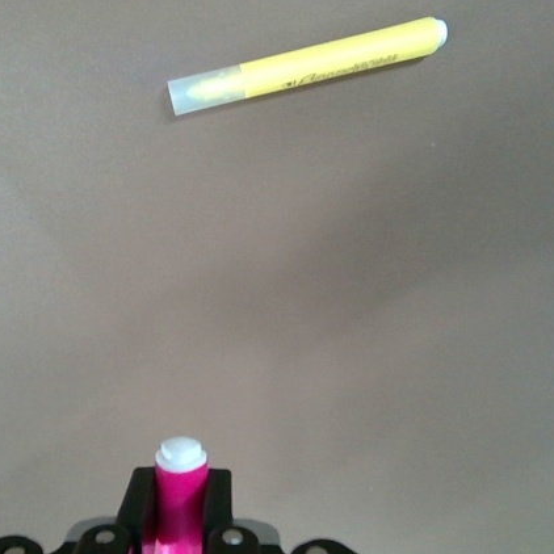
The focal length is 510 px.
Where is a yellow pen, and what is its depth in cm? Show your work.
Location: (408, 41)
Endpoints: (171, 99), (446, 31)
Apparent span = sqrt((446 - 171)^2 + (99 - 31)^2) = 283 px
True span: about 13.0 cm
Distance = focal length * true span / apparent span = 510 * 13.0 / 283 = 23.4 cm
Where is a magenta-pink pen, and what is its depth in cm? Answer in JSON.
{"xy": [181, 470], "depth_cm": 14.1}
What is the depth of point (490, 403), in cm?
32.2
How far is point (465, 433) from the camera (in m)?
0.328
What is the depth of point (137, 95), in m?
0.243
